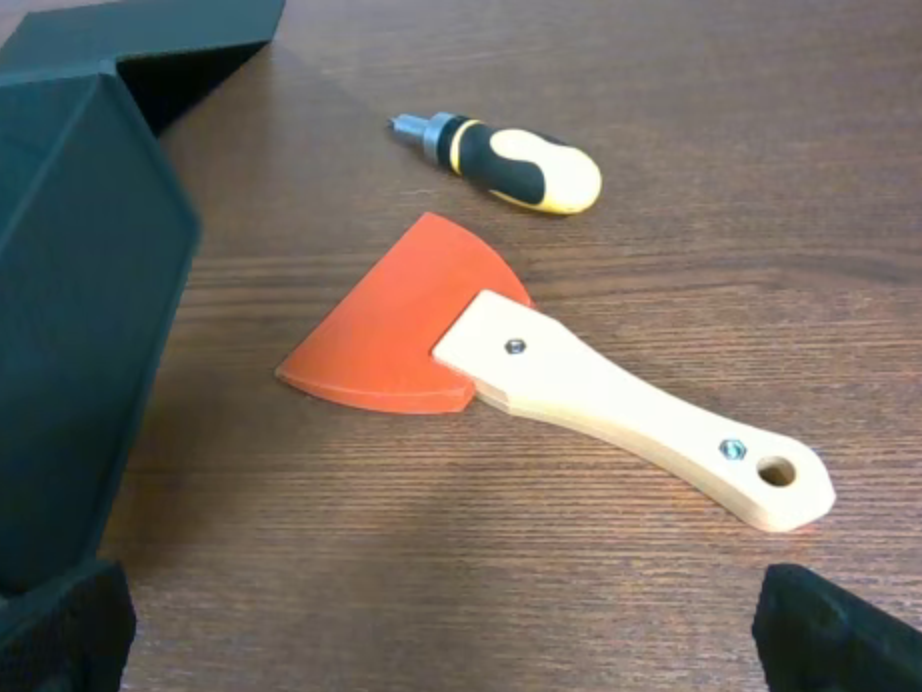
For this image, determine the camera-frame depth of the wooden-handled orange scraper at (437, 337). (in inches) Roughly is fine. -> About 9in
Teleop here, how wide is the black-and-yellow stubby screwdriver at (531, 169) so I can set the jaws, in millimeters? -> About 26mm
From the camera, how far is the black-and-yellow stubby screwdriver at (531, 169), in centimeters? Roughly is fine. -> About 26cm
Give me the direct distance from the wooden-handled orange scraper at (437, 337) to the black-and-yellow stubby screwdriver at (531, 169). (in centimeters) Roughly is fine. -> About 8cm
